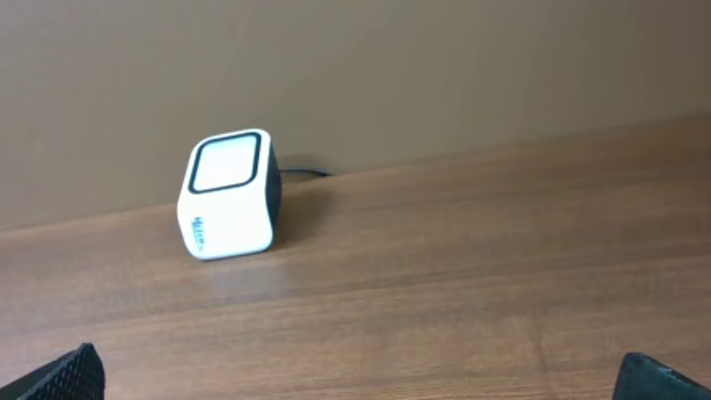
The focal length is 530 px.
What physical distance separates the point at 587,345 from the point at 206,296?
1.025 feet

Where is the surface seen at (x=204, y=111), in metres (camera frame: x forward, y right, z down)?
(0.618, -0.176, -0.104)

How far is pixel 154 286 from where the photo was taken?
50.7cm

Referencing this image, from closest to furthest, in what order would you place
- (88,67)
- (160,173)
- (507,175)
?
(507,175) → (88,67) → (160,173)

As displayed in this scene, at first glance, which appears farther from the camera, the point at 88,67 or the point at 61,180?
the point at 61,180

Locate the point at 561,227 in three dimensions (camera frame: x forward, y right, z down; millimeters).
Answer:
(454, 178, 24)

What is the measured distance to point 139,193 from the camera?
67.3 centimetres

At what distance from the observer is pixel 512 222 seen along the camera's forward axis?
0.474 m

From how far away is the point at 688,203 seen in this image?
448mm

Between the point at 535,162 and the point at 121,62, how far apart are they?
474 mm

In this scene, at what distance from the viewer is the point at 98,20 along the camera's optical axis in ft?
1.880

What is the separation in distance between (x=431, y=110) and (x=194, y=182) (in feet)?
0.893

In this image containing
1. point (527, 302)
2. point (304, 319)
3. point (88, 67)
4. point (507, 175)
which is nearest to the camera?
point (527, 302)

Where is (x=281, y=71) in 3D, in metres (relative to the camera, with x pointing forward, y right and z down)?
(0.591, -0.083, -0.145)

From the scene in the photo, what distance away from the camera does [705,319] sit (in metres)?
0.335

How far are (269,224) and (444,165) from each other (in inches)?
8.64

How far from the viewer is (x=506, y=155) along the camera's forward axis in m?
0.597

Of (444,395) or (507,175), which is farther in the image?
(507,175)

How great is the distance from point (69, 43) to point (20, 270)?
0.857 ft

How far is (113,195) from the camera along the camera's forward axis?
67.6cm

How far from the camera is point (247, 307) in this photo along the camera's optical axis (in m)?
0.447

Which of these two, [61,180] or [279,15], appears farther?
[61,180]

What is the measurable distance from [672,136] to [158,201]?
605 millimetres
